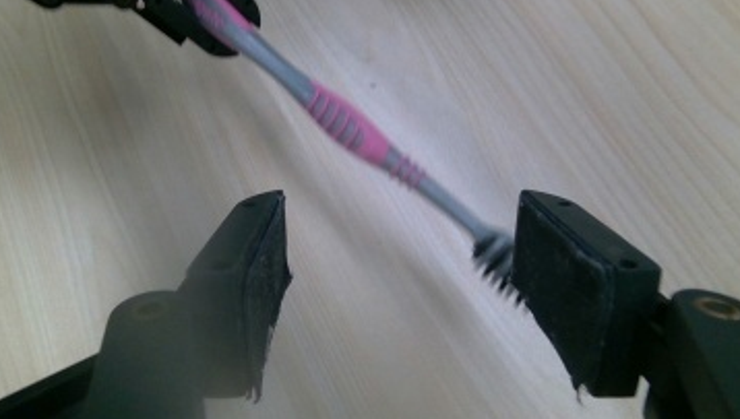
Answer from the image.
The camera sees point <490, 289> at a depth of 204 mm.
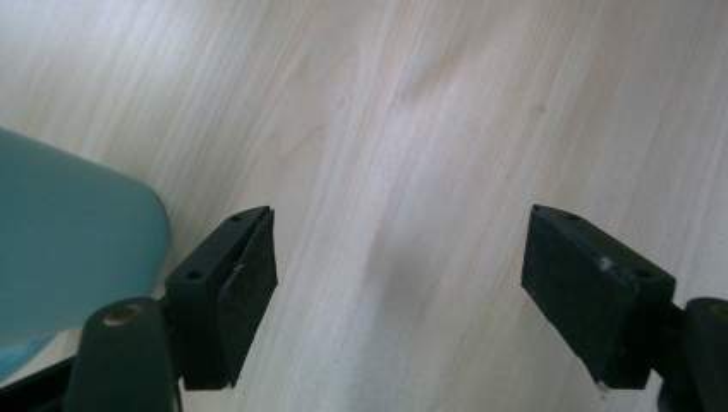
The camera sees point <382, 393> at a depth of 156 mm.
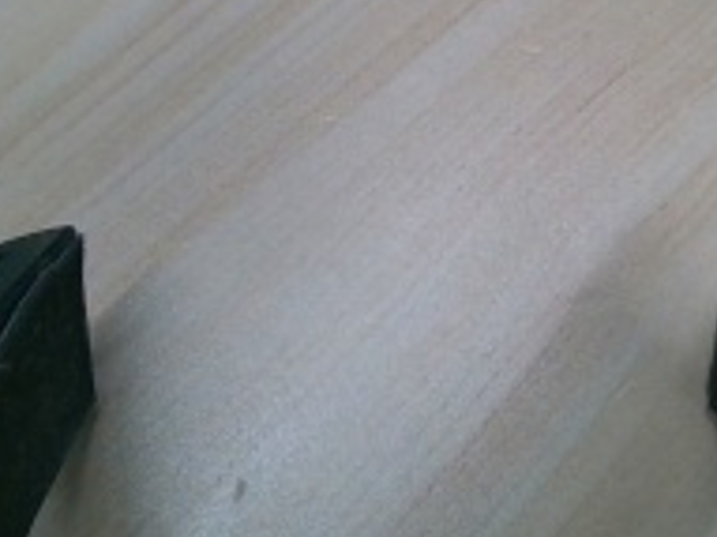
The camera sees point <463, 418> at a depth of 108 mm.
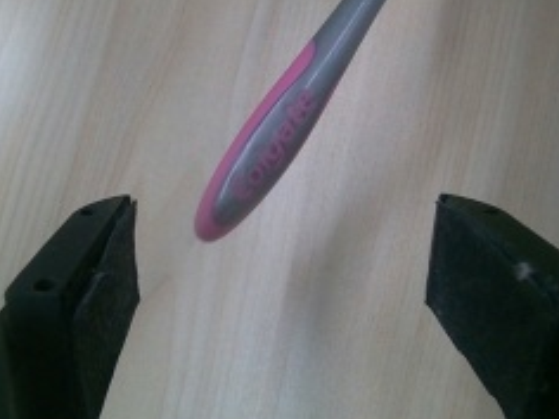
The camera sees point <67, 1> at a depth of 212 mm.
